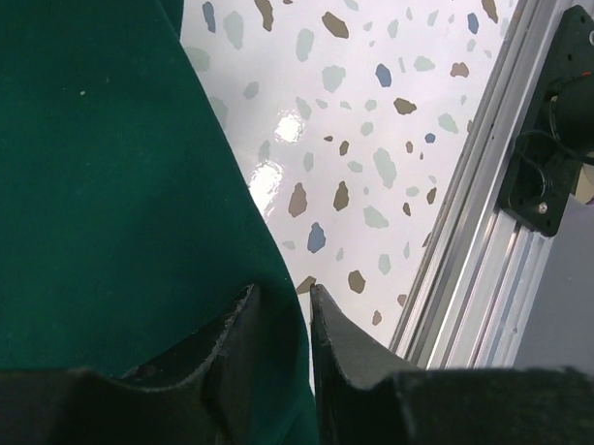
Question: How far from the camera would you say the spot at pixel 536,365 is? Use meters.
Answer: The depth is 0.33 meters.

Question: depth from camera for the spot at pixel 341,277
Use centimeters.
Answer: Its depth is about 25 centimeters.

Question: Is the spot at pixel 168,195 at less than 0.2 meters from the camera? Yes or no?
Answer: Yes.

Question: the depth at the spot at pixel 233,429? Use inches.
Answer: 3 inches, roughly.

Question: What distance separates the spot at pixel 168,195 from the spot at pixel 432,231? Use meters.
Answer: Roughly 0.20 meters in a straight line.

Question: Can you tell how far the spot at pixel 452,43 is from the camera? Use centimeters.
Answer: Looks like 28 centimeters.

